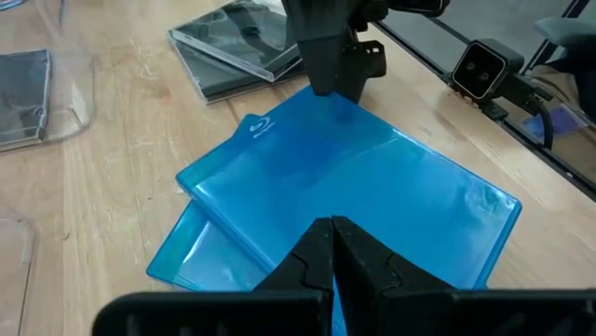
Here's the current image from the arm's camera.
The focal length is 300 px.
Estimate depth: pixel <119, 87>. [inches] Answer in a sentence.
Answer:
Pixel <119, 87> sits 12 in from the camera.
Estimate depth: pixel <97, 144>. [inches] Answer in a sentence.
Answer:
Pixel <97, 144> sits 10 in from the camera.
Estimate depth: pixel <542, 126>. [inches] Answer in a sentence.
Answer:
Pixel <542, 126> sits 11 in from the camera.
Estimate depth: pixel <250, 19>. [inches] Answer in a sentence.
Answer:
Pixel <250, 19> sits 14 in from the camera.
